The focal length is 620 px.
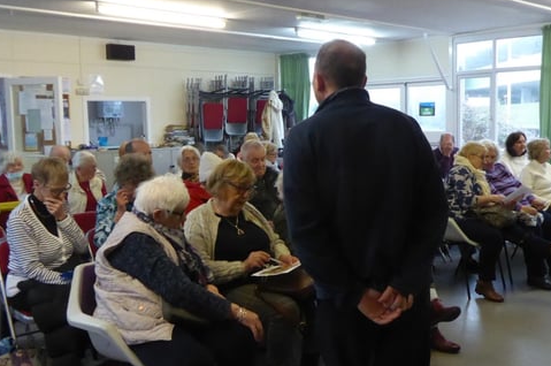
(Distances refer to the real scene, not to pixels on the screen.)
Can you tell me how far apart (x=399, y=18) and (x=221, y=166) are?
5221mm

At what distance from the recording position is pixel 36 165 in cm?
323

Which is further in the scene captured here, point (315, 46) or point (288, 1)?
point (315, 46)

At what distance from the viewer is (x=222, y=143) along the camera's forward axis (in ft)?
31.8

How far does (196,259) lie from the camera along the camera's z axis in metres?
2.66

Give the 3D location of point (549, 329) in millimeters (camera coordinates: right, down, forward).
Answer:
(1744, 936, 3788)

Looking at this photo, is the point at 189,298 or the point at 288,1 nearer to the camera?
the point at 189,298

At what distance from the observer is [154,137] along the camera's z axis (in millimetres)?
9558

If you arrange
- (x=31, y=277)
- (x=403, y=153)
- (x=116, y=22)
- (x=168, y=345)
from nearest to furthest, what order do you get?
(x=403, y=153)
(x=168, y=345)
(x=31, y=277)
(x=116, y=22)

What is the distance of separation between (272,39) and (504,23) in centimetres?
327

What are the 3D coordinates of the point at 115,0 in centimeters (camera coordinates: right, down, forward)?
(-160, -183, 637)

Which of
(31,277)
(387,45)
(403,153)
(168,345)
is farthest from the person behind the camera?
(387,45)

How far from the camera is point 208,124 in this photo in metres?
9.56

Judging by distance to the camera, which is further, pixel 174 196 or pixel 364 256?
pixel 174 196

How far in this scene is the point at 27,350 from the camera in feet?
9.93

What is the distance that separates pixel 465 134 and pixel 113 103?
522 centimetres

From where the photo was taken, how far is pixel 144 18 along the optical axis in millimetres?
7100

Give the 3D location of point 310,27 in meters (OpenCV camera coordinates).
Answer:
(0.45, -2.03, 8.01)

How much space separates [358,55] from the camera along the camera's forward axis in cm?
178

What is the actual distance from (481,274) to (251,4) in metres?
3.60

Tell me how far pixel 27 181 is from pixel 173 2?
2.34m

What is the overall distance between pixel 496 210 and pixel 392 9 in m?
3.11

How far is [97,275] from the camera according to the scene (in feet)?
8.14
